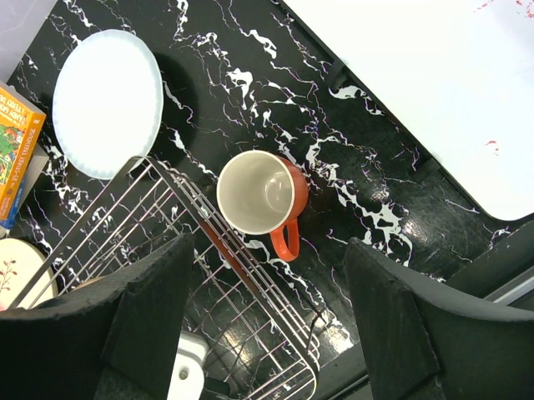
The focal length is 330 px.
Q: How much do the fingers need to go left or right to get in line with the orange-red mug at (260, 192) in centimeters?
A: Left by 0.9 cm
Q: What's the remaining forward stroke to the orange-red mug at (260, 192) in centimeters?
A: About 19.3 cm
